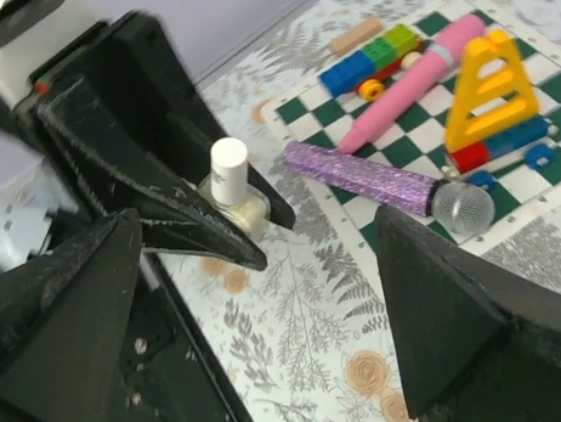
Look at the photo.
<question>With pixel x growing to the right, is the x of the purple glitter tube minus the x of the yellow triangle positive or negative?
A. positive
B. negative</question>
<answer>B. negative</answer>
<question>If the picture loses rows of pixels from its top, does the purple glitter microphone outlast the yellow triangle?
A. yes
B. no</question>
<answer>A. yes</answer>
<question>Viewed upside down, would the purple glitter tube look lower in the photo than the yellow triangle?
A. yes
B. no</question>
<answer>B. no</answer>
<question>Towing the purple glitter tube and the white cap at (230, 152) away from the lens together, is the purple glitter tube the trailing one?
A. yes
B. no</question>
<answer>B. no</answer>
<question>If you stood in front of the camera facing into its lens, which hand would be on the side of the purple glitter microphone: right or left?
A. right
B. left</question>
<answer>B. left</answer>
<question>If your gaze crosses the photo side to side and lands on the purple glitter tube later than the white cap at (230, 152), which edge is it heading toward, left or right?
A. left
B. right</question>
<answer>B. right</answer>
